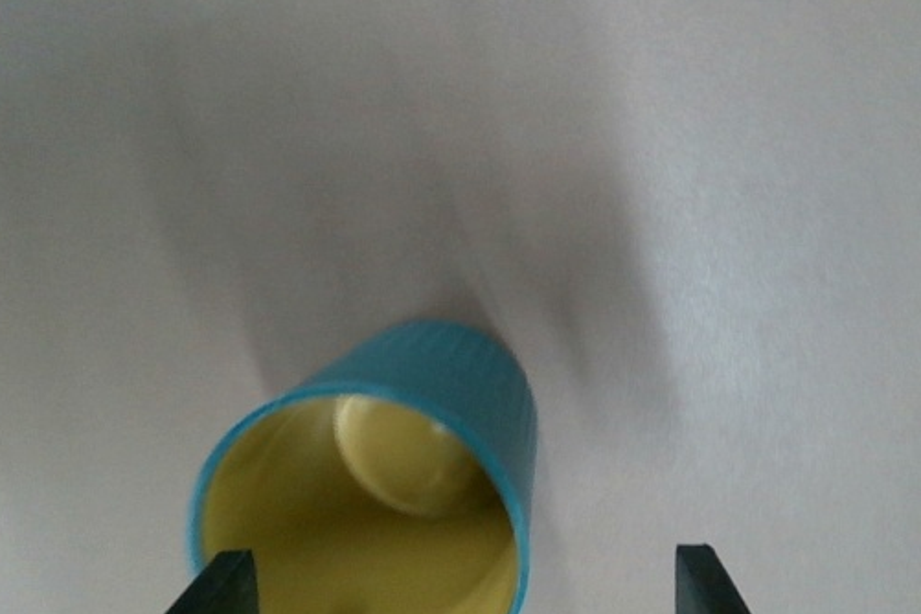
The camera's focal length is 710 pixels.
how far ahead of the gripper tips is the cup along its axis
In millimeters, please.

79 millimetres.

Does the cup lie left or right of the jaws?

Left.

